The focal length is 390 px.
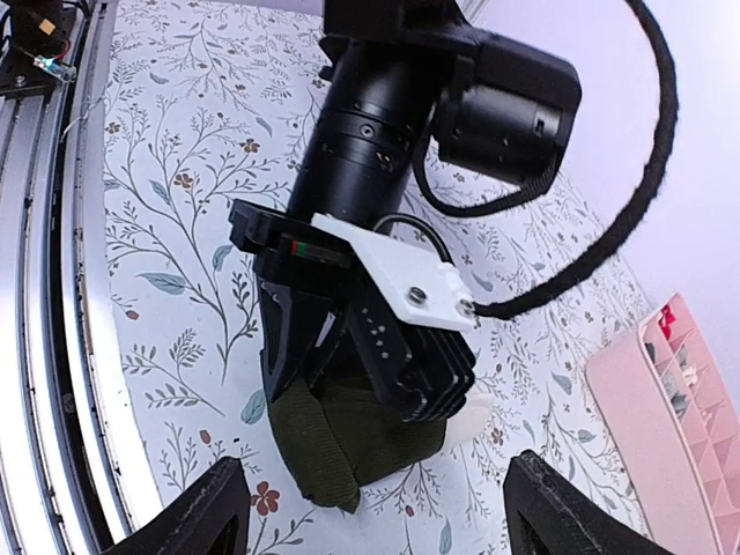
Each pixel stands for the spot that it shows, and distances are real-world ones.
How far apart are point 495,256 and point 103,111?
41.7cm

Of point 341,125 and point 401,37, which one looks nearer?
point 401,37

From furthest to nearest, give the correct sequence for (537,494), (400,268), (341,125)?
1. (341,125)
2. (400,268)
3. (537,494)

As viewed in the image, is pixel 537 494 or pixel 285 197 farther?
pixel 285 197

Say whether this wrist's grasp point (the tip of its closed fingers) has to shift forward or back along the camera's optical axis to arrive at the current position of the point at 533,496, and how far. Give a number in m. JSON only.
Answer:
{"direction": "back", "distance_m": 0.017}

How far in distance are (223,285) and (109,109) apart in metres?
0.213

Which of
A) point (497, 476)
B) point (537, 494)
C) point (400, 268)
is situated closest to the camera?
point (537, 494)

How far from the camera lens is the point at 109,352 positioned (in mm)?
195

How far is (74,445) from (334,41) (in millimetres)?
267

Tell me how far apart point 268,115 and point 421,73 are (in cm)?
24.5

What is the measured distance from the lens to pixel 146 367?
20.2 cm

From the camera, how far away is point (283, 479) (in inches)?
8.06

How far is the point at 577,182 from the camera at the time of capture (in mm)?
640

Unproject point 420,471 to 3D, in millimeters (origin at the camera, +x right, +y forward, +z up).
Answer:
(33, 243, -133)

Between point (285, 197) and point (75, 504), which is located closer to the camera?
point (75, 504)

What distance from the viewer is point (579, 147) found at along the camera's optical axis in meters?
0.623

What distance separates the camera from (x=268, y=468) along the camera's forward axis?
0.204 m

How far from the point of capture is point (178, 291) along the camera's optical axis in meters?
0.236

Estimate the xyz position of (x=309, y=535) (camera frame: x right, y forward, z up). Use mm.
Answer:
(-36, 191, -151)

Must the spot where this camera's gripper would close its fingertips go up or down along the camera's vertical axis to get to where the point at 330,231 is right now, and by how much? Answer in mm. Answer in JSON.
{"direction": "up", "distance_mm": 70}

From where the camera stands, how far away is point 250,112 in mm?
359

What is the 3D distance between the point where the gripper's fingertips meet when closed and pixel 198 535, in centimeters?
4.8

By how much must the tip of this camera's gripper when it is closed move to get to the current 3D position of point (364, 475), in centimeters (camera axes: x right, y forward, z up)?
(-0.6, 12.7, -7.1)

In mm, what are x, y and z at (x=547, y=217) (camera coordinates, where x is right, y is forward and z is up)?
(248, 515, 80)

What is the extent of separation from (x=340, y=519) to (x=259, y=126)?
33.9 centimetres

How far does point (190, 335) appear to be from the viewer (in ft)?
0.740

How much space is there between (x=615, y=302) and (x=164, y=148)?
57.9 centimetres
